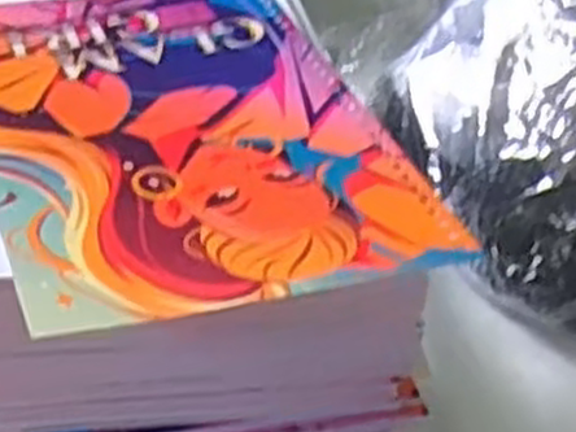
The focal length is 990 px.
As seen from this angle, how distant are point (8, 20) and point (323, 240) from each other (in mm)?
175

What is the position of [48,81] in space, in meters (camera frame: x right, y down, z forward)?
(-0.090, -0.051, 0.365)

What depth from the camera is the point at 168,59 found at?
0.390m

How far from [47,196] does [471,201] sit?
30.8cm

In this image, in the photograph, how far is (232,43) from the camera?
40.4cm

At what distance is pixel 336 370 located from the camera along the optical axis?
337 millimetres

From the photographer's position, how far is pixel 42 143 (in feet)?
1.092

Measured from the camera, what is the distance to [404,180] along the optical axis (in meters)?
0.347

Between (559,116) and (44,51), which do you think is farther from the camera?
(559,116)

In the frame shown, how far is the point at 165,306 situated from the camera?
281mm

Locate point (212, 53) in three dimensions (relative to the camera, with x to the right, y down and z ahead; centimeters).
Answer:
(-3.1, -6.5, 39.7)

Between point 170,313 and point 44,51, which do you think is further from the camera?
point 44,51

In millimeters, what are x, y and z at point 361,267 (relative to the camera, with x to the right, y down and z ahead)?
(22, 16, 307)

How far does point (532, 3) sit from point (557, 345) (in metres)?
0.189

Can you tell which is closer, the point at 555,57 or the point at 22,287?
the point at 22,287

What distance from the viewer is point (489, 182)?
1.801 feet

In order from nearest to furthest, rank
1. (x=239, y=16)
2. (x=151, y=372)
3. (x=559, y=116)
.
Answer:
1. (x=151, y=372)
2. (x=239, y=16)
3. (x=559, y=116)

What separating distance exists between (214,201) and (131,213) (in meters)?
0.028

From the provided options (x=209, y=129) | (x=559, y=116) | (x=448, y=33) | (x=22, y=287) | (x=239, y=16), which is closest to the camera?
(x=22, y=287)

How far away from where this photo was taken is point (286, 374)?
0.332 metres

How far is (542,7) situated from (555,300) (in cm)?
15.9

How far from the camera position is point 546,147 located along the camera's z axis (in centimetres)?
52.1

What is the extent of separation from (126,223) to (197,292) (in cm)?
3.8
